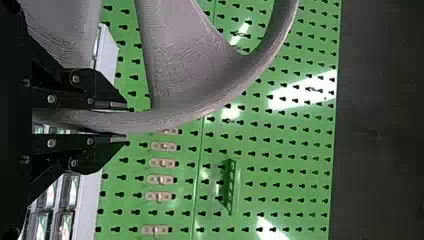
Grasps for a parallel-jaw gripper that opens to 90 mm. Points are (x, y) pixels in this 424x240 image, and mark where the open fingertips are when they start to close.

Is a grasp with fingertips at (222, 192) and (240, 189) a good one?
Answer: Yes

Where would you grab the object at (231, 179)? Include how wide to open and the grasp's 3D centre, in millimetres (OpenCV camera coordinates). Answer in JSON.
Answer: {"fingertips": [[220, 183], [242, 193]], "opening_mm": 77, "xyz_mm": [57, 203, 660]}

